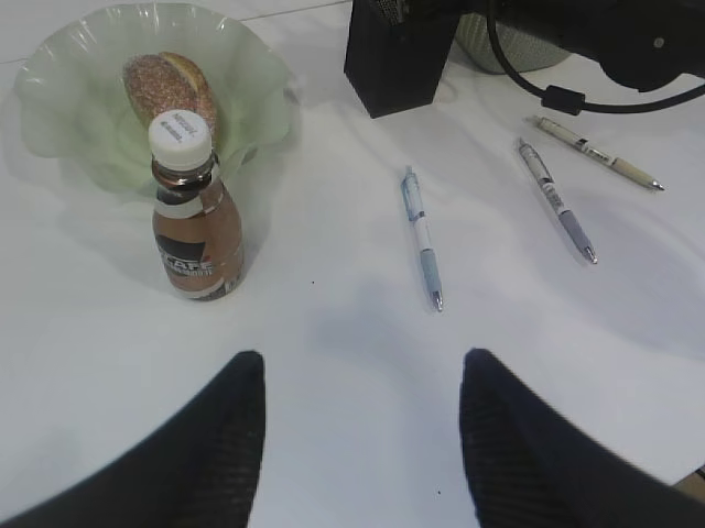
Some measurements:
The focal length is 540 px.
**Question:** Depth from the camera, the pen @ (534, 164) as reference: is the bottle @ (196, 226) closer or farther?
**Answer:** Closer

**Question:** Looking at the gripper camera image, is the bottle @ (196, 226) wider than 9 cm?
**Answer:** Nope

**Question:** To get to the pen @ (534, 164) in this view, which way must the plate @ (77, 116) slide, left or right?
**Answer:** Right

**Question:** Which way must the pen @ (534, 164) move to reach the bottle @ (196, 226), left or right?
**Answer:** Left

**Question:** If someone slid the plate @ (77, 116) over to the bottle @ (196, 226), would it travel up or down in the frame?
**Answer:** Down

